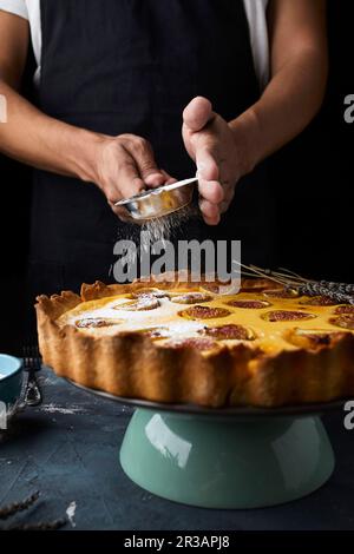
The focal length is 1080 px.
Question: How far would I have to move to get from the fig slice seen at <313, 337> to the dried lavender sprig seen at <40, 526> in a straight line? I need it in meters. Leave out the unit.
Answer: 0.259

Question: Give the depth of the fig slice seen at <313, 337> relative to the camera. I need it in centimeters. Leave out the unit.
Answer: 86.4

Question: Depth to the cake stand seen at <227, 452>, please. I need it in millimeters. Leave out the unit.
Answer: 866

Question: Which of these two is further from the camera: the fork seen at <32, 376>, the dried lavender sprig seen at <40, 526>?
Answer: fork

